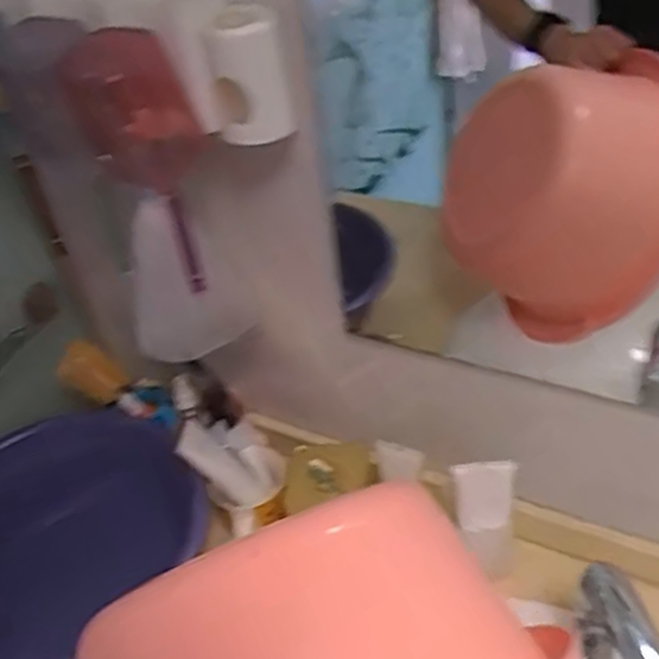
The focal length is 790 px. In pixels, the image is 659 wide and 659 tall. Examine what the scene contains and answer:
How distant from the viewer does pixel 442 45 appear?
6.007 ft

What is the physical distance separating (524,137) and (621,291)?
22.3cm

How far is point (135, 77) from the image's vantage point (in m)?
0.55

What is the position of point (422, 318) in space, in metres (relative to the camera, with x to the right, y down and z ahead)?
(0.150, -0.018, 1.271)

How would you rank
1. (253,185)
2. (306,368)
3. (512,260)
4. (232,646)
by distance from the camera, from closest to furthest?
(232,646), (253,185), (306,368), (512,260)

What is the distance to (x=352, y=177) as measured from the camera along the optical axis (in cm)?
172.2

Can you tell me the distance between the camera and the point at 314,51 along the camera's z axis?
1.41 metres

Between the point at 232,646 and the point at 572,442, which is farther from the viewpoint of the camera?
the point at 572,442

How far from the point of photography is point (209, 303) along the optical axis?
31.84 inches

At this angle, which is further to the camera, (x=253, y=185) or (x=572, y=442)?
(x=572, y=442)

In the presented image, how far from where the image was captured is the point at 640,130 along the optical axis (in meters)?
0.81

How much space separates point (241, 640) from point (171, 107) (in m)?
0.39

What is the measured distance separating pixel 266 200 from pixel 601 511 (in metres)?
0.47

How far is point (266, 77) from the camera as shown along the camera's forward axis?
602mm

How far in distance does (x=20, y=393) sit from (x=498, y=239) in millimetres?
602

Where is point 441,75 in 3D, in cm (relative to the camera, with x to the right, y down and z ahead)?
(27.9, -63.4, 193.1)

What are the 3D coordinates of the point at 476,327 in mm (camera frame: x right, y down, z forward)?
(216, -4, 1153)

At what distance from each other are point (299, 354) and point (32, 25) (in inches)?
16.35

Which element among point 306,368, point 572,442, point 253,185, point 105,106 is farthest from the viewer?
point 306,368

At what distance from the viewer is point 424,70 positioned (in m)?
1.80

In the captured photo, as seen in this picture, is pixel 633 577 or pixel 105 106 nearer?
pixel 105 106

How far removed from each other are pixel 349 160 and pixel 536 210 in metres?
0.84

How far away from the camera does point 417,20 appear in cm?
166.7
